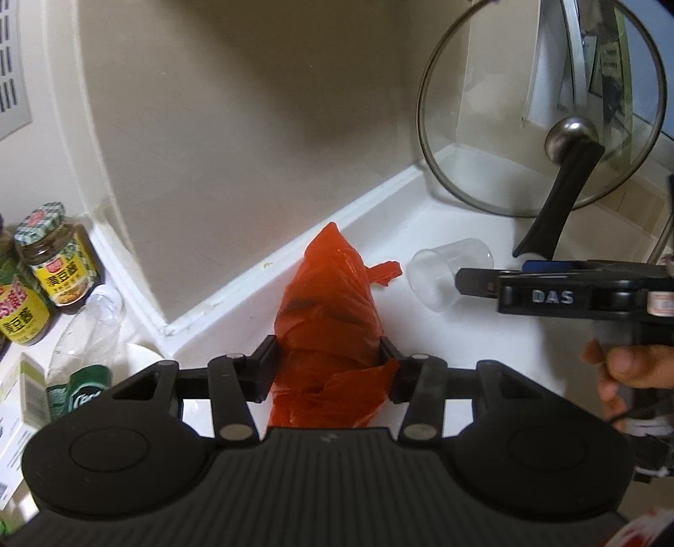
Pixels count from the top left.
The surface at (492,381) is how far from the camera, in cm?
Looks like 7.8 cm.
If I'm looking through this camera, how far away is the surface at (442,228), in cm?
The depth is 34.9 cm.
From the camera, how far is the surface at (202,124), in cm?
13.1 cm, roughly.
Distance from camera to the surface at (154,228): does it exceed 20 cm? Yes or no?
No.
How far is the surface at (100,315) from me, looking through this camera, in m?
Somewhere near 0.222 m.
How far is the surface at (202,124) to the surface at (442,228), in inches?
Somewhere around 11.5 in.
